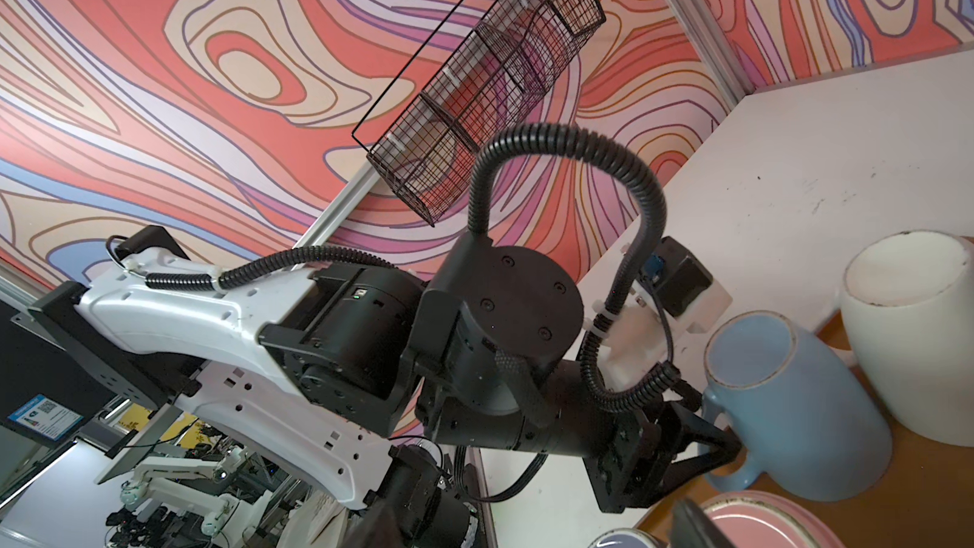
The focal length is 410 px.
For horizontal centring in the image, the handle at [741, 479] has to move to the left.
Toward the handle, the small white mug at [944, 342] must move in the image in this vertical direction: down.
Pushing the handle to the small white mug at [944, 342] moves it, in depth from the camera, closer
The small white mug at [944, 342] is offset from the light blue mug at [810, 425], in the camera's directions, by 38 millimetres to the right, 50 millimetres up and 38 millimetres back.
